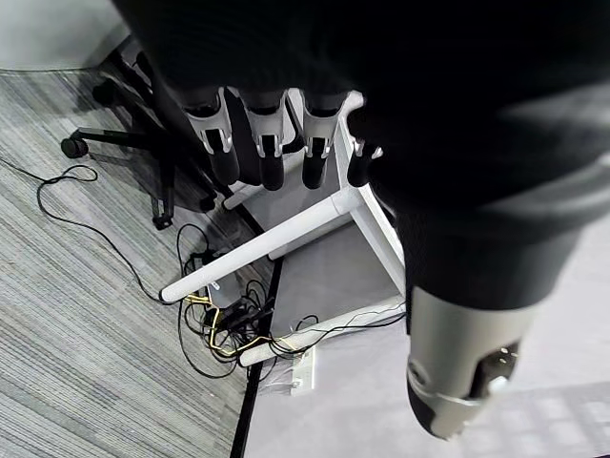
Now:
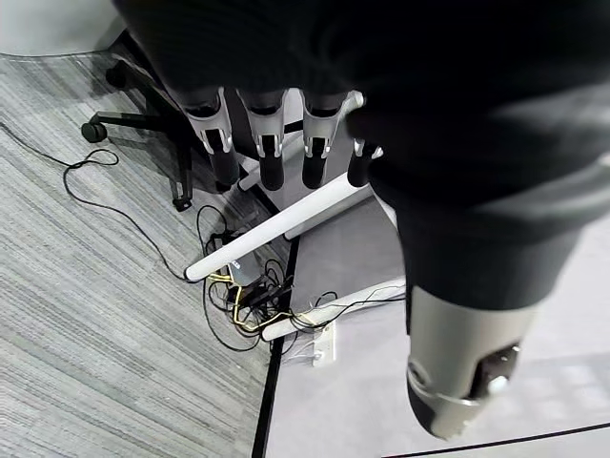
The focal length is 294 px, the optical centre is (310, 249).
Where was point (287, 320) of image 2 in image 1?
[266, 344]
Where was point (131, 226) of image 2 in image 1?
[105, 244]
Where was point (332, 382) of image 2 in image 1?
[309, 412]
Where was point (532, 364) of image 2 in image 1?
[512, 396]
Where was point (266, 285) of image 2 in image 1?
[246, 307]
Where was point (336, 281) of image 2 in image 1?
[319, 304]
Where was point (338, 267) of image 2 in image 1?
[321, 290]
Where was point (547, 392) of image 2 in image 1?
[525, 426]
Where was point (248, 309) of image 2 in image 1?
[225, 333]
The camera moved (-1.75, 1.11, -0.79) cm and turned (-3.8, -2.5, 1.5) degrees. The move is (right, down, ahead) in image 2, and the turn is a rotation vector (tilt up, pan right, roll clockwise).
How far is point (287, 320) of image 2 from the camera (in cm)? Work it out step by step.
Same point in image 1: (266, 344)
Lens distortion: small
Without the rotation = (266, 344) rotated by (3.8, 2.5, -1.5) degrees = (282, 323)
Shift in x = 282 - 287 = -5 px, too small to triangulate
Depth by eye: about 103.9 cm
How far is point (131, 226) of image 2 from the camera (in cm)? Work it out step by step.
Same point in image 1: (105, 244)
Lens distortion: small
Without the rotation = (105, 244) rotated by (3.8, 2.5, -1.5) degrees = (123, 230)
Shift in x = 123 - 131 = -8 px, too small to triangulate
Depth by eye: about 82.6 cm
